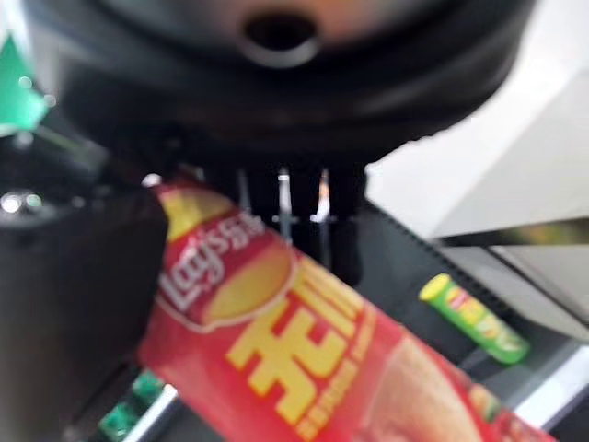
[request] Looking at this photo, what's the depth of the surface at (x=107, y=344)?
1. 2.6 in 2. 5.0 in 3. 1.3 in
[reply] 1. 2.6 in
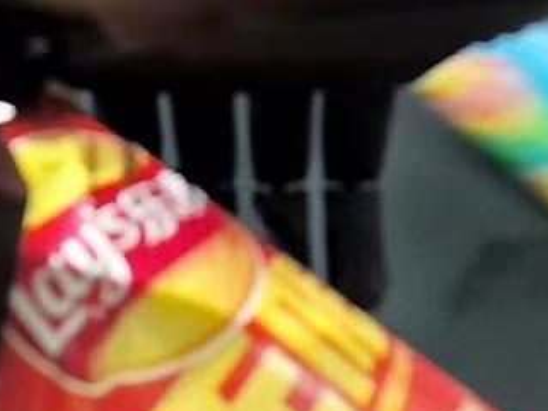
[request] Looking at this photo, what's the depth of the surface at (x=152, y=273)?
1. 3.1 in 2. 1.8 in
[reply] 1. 3.1 in
